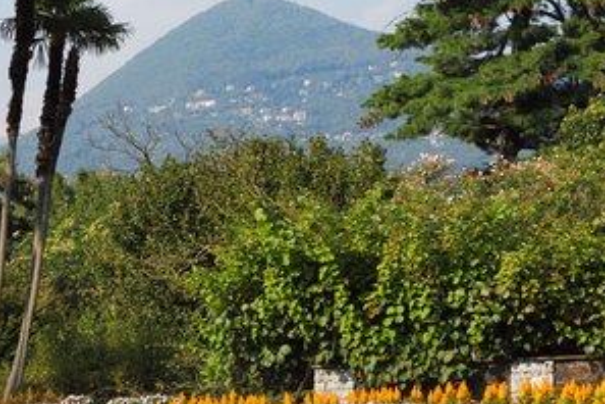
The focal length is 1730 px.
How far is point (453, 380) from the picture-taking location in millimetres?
22492

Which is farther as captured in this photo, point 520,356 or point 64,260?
point 64,260

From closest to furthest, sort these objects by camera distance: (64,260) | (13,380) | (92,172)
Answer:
(13,380)
(64,260)
(92,172)

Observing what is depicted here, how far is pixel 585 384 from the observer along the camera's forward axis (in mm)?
21658

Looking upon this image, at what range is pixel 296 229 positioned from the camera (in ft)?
76.6

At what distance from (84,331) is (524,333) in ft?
34.1

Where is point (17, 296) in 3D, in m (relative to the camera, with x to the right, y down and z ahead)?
(-6.09, 2.03, 36.80)

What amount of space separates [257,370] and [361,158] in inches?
477

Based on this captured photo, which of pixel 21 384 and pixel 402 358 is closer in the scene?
pixel 402 358

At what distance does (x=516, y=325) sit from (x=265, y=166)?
1250cm

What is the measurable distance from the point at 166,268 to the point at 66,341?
4.33 m

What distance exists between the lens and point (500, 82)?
40.7 metres

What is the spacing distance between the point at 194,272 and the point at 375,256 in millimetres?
2837

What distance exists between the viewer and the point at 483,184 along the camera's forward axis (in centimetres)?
3343

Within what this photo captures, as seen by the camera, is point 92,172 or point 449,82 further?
point 92,172

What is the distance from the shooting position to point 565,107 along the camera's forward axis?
134ft

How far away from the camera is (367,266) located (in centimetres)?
2320

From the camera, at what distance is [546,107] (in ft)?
135

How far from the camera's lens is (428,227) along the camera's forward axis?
2308 cm

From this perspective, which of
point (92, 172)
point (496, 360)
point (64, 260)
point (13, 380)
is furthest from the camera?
point (92, 172)

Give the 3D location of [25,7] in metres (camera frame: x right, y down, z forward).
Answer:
(-4.52, -3.18, 28.03)

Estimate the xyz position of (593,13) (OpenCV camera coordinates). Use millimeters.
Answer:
(6840, -4442, 41224)

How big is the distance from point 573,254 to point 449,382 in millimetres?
2278
